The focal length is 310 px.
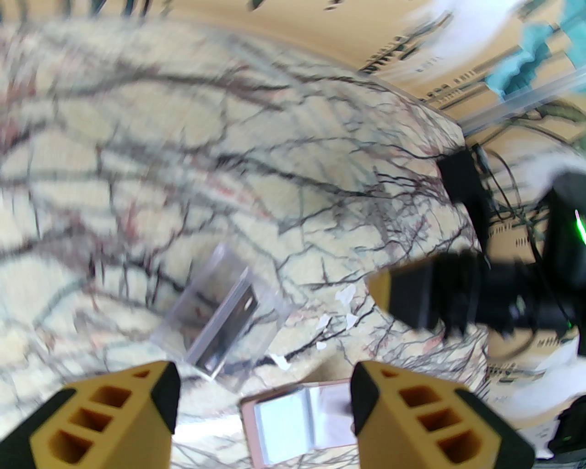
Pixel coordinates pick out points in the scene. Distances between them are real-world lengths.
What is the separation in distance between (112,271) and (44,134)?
0.165 metres

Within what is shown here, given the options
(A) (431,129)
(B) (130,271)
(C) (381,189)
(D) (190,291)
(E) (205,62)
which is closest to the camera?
(B) (130,271)

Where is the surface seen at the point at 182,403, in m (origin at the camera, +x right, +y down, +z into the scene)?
(-0.085, 0.183, 0.264)

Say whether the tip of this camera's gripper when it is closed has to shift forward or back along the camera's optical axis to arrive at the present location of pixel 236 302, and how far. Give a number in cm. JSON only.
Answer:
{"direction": "forward", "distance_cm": 16.5}

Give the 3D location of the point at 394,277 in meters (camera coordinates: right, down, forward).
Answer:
(0.099, 0.040, 0.219)

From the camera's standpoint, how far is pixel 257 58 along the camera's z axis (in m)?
0.387

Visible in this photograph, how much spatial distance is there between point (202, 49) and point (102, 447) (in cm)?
41.8

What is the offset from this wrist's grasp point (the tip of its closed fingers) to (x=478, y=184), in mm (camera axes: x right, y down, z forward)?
(160, -75, 87)

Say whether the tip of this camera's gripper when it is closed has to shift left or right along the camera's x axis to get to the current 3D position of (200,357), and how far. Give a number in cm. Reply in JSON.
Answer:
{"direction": "left", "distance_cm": 5.0}

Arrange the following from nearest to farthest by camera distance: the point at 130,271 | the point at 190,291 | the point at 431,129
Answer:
the point at 130,271 < the point at 190,291 < the point at 431,129

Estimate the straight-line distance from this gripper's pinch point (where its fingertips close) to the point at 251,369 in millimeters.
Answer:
235

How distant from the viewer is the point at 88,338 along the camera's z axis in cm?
23.7

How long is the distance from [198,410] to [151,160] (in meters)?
0.267

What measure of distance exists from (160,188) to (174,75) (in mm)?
147

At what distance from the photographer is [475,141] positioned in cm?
68.1

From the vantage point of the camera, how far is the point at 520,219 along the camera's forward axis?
563mm

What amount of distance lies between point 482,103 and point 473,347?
61.1cm

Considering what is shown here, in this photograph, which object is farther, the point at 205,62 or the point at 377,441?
the point at 205,62

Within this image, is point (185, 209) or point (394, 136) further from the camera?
point (394, 136)

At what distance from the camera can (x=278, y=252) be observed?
1.133ft

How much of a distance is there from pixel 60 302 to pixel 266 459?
293 millimetres

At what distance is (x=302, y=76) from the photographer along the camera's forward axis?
16.48 inches

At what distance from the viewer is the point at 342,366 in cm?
35.8

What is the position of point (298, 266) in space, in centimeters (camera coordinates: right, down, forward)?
(3.7, 4.9, 35.4)

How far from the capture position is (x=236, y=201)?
0.334m

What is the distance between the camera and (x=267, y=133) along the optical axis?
1.210 feet
